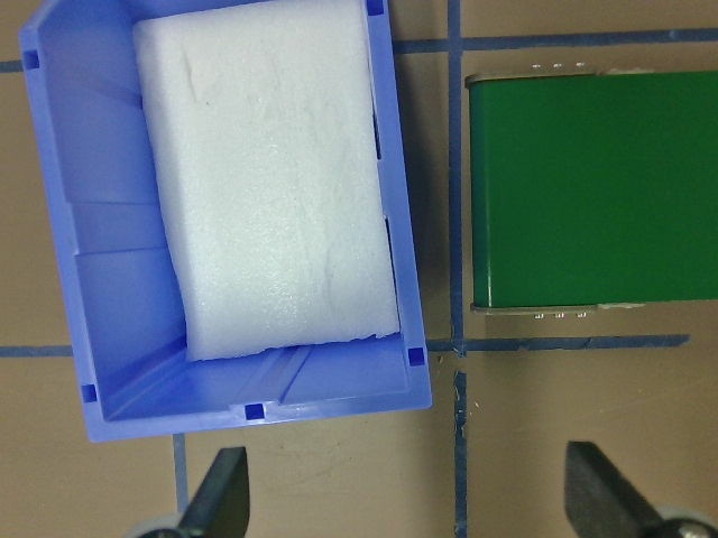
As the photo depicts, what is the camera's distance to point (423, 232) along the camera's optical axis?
1.363ft

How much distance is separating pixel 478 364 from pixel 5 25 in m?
0.465

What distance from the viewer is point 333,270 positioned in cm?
38.7

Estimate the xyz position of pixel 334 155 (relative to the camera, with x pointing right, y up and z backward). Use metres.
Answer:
(-0.024, 0.083, -0.379)

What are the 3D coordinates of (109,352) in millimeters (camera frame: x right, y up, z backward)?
(-155, -50, -313)

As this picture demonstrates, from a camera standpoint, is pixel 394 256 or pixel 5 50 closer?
pixel 394 256

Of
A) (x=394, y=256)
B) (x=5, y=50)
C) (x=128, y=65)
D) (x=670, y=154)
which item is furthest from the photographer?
(x=5, y=50)

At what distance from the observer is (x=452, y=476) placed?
1.427ft

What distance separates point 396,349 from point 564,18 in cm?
27.8

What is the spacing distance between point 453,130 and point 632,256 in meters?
0.159

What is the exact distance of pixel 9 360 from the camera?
0.444 m

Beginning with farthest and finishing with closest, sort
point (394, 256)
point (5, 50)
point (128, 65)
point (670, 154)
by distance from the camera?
point (5, 50), point (128, 65), point (670, 154), point (394, 256)

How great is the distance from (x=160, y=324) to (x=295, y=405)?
14.1 centimetres

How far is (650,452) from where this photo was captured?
42.6 cm

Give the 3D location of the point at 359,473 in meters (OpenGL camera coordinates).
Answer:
(-0.007, -0.171, -0.439)

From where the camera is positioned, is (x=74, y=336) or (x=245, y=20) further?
(x=245, y=20)

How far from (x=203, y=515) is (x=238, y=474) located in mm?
26

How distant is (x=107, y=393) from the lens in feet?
1.003

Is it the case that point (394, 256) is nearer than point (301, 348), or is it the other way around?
point (394, 256)

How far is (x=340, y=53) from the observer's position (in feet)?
1.225

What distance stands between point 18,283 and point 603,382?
491 millimetres

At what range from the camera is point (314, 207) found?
38.3 centimetres

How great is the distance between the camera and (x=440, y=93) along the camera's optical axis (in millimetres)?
403
